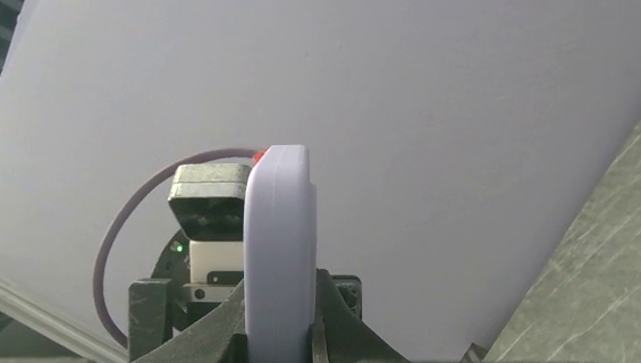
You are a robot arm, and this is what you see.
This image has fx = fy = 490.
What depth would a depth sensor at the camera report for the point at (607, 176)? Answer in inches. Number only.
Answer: 27.1
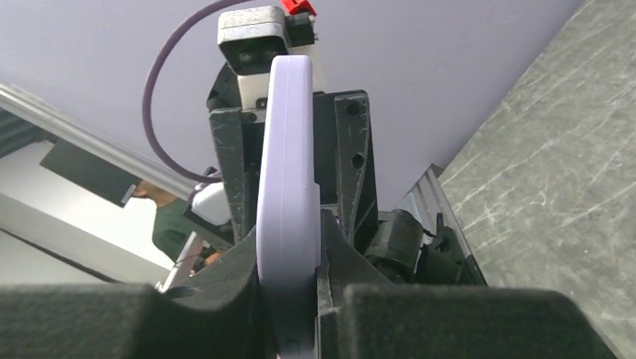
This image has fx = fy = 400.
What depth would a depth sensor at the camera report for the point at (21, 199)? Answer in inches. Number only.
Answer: 114.1
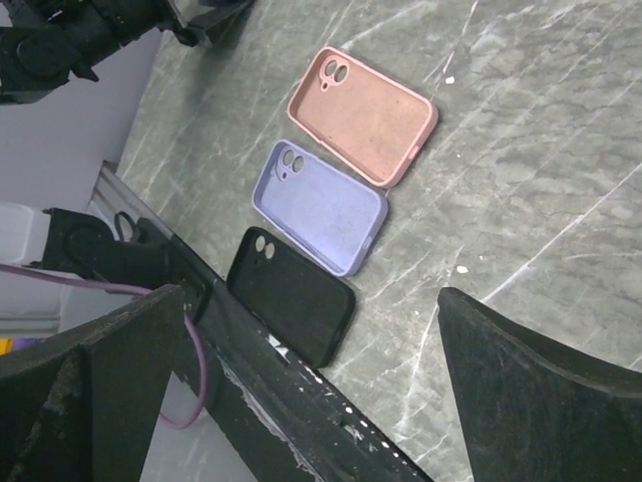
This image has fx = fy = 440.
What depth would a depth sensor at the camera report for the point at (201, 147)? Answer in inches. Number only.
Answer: 21.3
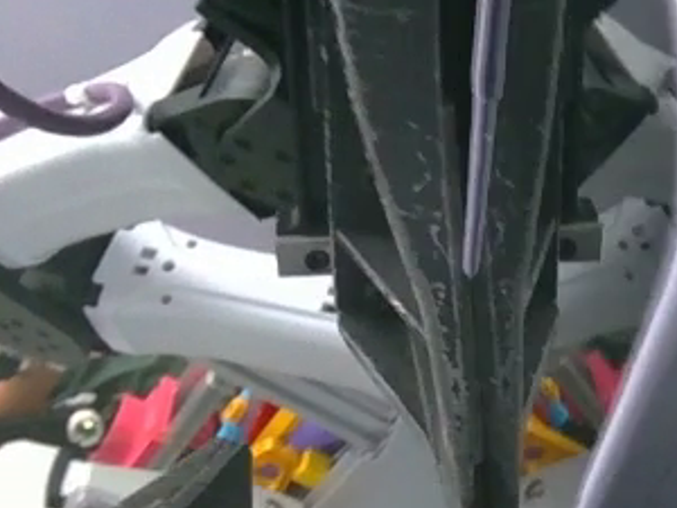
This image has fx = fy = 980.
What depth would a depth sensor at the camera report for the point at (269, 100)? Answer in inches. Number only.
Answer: 12.4
